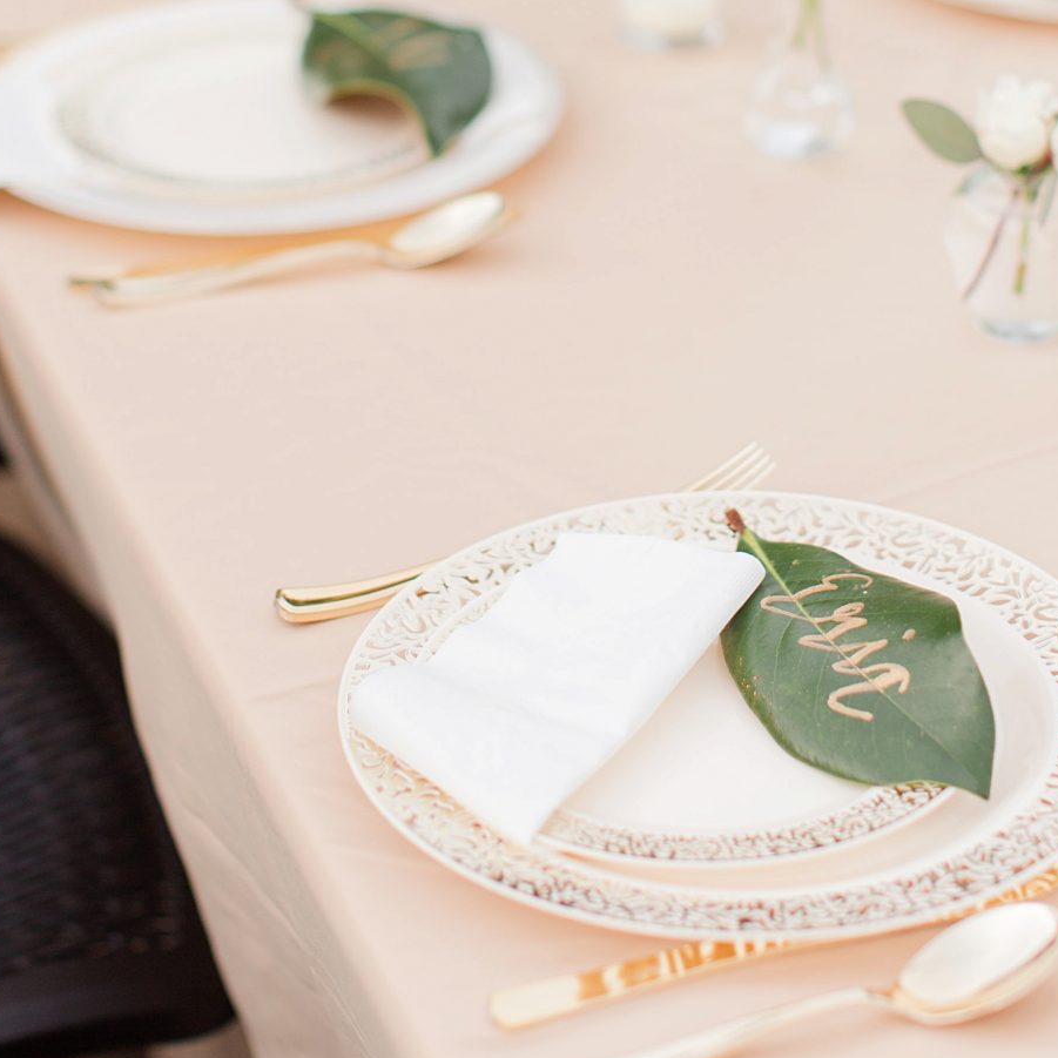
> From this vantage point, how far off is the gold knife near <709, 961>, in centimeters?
about 114.6 centimeters
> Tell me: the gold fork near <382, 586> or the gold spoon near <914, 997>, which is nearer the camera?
the gold spoon
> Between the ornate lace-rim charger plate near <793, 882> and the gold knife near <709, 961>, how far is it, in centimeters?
about 3.9 centimeters
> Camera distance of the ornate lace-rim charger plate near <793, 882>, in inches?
about 45.9 inches
